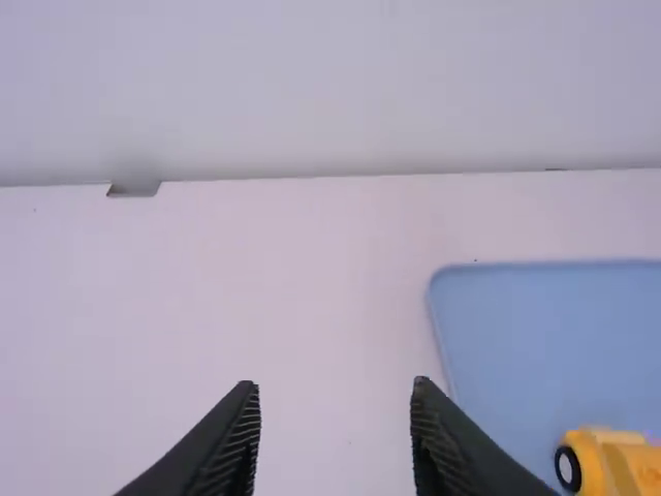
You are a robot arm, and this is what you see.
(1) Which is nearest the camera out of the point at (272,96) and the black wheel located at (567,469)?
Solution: black wheel located at (567,469)
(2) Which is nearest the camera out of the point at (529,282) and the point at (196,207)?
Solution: point at (529,282)
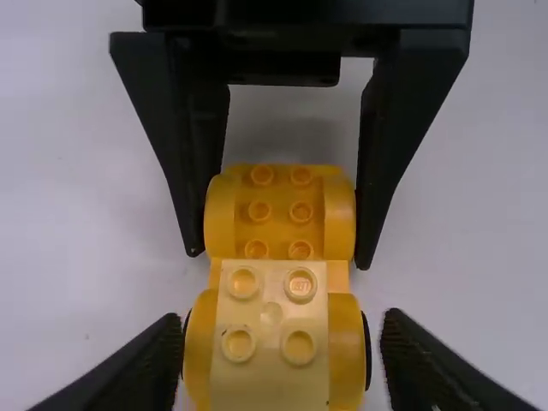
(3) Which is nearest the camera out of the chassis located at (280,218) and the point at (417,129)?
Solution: point at (417,129)
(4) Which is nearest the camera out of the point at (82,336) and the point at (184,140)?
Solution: point at (184,140)
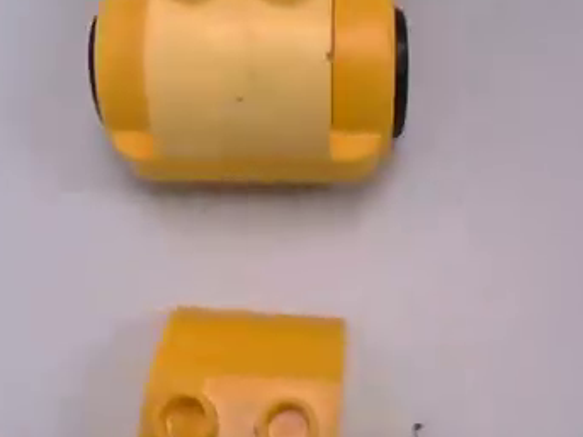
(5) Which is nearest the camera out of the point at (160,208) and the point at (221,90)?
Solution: point at (221,90)
